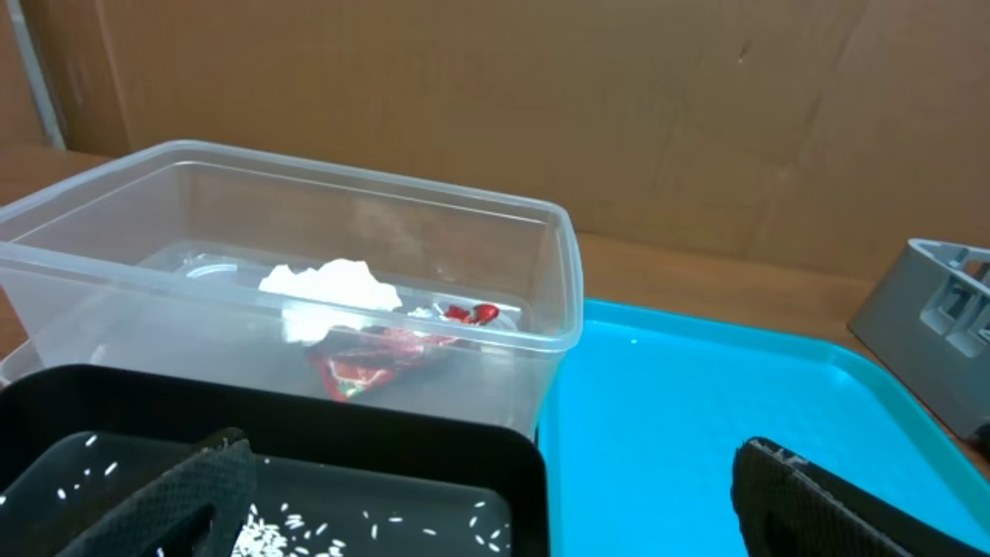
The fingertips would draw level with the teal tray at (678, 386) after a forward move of 24.4 centimetres.
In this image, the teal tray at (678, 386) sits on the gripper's right.
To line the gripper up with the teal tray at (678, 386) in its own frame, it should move 14.1 centimetres right and 17.4 centimetres down.
